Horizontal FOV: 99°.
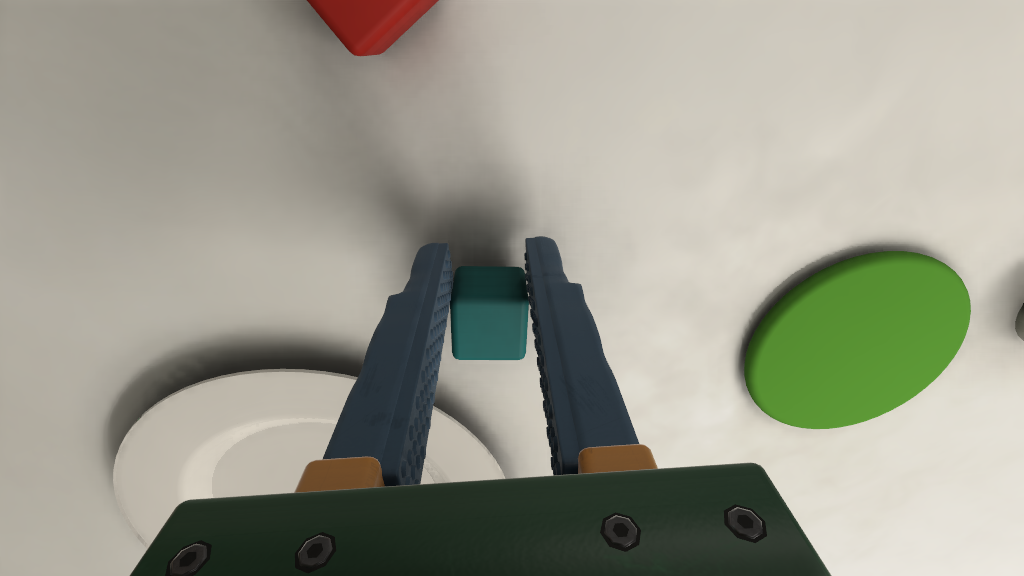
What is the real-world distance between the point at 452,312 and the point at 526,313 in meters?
0.026

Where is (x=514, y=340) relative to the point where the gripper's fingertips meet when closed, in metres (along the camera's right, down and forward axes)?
(0.010, 0.030, -0.005)

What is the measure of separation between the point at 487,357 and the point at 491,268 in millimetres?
35

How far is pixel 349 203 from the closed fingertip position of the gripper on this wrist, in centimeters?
5.8

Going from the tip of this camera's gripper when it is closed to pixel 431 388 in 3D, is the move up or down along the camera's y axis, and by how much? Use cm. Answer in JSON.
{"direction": "down", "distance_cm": 3.5}

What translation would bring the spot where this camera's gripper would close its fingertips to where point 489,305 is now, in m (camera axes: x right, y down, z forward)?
(0.001, 0.016, -0.012)

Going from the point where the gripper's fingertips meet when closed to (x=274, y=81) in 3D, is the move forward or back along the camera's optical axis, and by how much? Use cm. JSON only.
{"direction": "back", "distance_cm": 1.8}

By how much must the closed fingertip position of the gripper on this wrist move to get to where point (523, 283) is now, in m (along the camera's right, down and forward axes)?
(0.013, 0.009, -0.002)

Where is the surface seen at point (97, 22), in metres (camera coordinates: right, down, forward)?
(-0.130, -0.083, 0.139)

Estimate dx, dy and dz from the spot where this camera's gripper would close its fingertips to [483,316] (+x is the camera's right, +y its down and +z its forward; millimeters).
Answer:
(-1, 20, -10)

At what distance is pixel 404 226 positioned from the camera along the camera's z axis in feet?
0.576

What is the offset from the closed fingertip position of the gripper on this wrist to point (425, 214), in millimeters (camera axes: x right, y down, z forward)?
(-25, -18, 6)

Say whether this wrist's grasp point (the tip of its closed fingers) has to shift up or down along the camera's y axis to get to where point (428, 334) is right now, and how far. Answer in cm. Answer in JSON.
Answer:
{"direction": "down", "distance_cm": 2.2}

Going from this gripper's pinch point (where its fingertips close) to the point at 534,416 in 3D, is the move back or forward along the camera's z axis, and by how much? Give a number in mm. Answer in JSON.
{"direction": "forward", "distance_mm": 59}

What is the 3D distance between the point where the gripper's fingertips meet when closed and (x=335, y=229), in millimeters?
62

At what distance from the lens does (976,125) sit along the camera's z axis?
0.166 meters

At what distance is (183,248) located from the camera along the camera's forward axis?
176mm

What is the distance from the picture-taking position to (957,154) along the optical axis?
0.560 ft

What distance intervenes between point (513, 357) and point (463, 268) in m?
0.040

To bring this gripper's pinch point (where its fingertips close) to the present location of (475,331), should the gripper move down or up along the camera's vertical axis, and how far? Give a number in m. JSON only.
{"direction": "down", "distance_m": 0.026}
